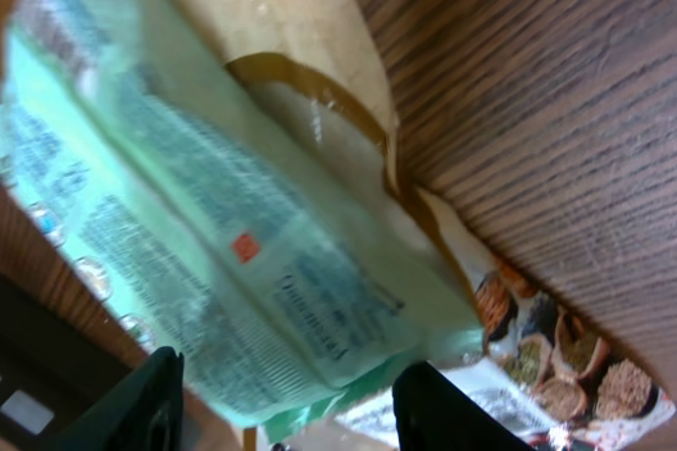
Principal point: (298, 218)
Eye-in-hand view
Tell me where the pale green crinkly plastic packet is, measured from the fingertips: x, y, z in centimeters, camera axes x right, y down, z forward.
(-1.2, -2.4, -0.2)
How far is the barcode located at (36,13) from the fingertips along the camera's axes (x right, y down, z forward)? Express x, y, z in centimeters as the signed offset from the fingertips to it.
(-5.6, -7.9, -0.6)
